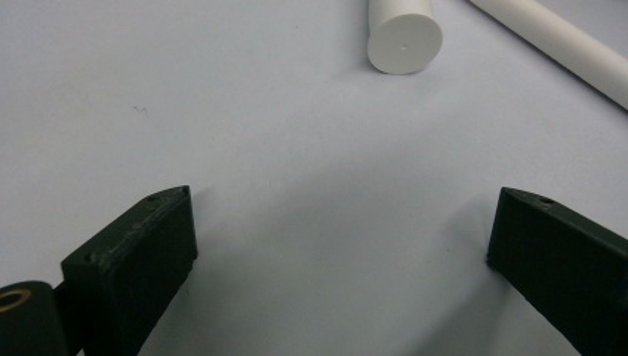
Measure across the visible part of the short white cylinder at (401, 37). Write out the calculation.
Physical size ≈ 2.6 cm
Endpoints: (369, 37), (442, 37)
Apparent size = 442 - 369 = 73 px
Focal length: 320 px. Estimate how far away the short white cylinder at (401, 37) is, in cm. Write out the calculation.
Distance = focal length × physical size / apparent size = 320 × 2.6 / 73 = 11.4 cm
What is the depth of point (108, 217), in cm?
10.3
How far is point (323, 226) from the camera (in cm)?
10.1
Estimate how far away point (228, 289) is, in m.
0.093
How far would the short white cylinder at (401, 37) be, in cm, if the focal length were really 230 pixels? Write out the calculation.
Distance = focal length × physical size / apparent size = 230 × 2.6 / 73 = 8.2 cm
